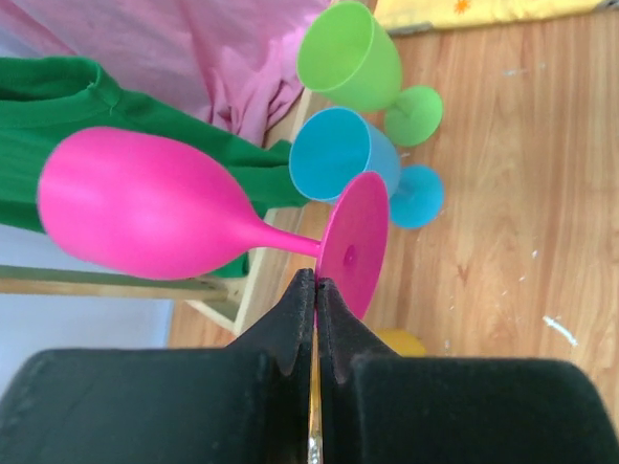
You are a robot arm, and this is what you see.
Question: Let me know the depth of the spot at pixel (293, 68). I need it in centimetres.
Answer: That's 57.7 centimetres.

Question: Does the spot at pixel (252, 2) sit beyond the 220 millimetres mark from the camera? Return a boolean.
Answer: True

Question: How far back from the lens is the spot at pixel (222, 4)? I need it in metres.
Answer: The spot at pixel (222, 4) sits about 0.539 metres away.

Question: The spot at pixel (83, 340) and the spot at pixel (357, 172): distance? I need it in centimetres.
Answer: Close to 52.0 centimetres.

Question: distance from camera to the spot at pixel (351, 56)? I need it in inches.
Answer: That's 16.4 inches.

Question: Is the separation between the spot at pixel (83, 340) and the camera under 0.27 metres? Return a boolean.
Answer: False

